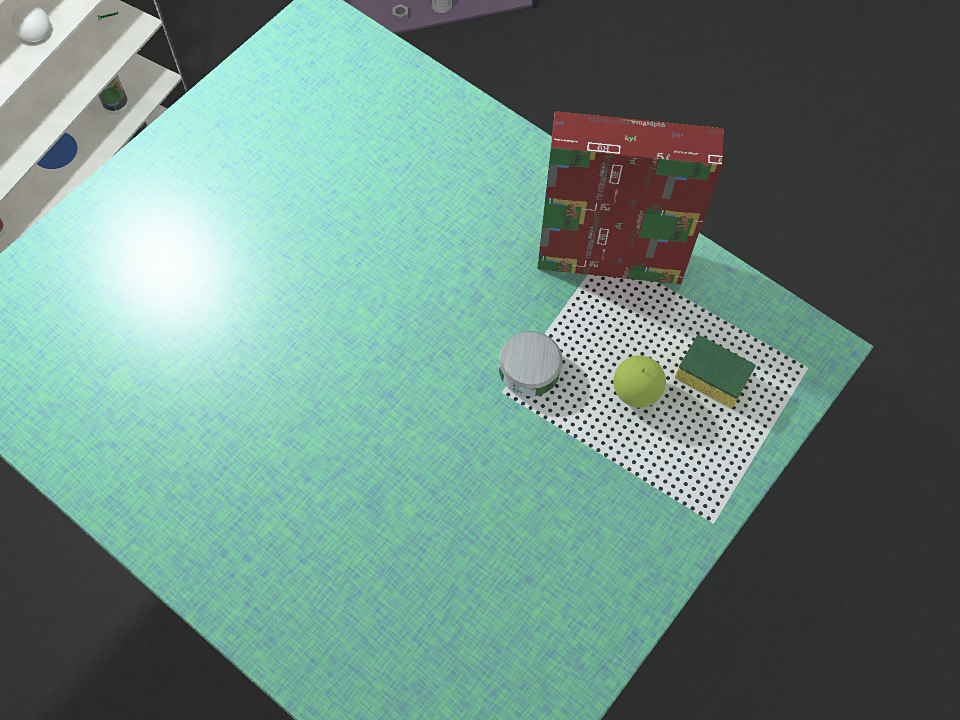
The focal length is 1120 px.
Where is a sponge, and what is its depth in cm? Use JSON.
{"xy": [714, 371], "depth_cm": 148.5}
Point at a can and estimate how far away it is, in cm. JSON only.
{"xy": [530, 363], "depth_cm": 149.3}
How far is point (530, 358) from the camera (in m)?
1.496
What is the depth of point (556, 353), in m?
1.499
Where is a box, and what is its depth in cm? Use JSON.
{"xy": [627, 196], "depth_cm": 140.7}
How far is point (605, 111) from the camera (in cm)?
274.4
